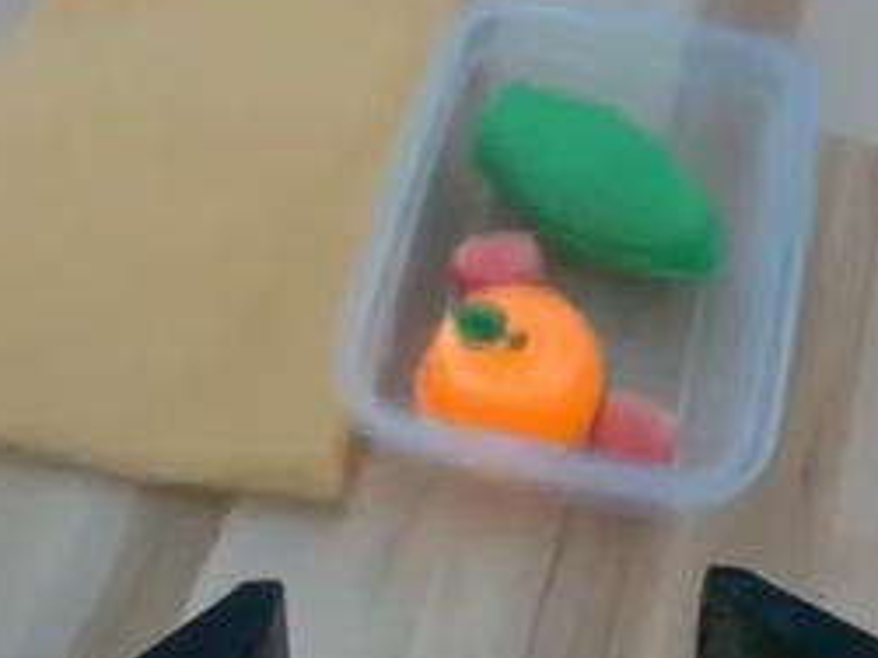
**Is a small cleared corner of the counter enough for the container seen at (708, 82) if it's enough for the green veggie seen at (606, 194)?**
no

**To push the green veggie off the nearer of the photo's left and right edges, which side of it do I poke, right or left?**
left

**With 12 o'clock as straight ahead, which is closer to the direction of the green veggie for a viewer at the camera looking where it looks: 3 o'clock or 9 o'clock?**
3 o'clock

